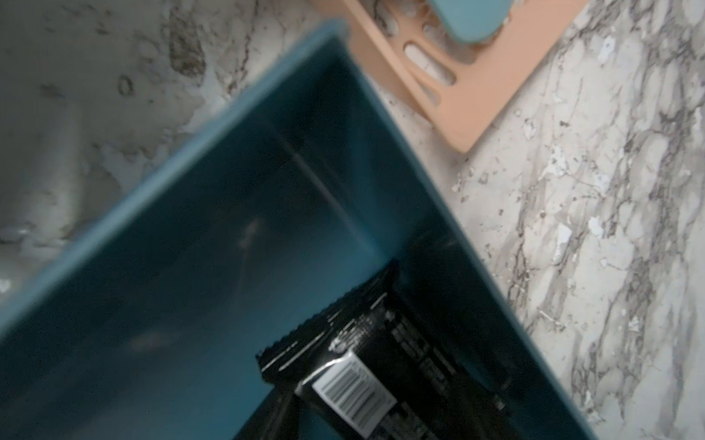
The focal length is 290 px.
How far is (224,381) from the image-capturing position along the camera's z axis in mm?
94

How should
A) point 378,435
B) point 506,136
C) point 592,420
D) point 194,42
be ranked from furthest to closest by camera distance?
1. point 592,420
2. point 506,136
3. point 194,42
4. point 378,435

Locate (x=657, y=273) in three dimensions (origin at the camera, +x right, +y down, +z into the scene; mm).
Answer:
(181, 30, 159)

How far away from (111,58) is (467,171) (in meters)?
0.121

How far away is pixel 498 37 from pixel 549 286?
10.7 centimetres

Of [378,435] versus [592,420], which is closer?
[378,435]

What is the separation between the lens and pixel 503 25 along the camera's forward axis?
0.347 ft

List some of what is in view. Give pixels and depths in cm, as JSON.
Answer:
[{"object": "black cookie packet", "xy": [372, 378], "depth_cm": 8.8}]

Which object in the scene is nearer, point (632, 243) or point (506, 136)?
point (506, 136)

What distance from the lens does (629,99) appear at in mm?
145

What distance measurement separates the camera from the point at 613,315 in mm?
149

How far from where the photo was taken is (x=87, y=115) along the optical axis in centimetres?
8.3

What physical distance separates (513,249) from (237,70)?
12.7 centimetres

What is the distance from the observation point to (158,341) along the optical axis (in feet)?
0.291

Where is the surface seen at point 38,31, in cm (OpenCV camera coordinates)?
(-8.0, -4.5, 8.0)

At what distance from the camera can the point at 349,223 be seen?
0.341 feet

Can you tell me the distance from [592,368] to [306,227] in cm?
17.0

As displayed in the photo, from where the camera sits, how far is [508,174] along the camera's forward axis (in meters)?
0.125
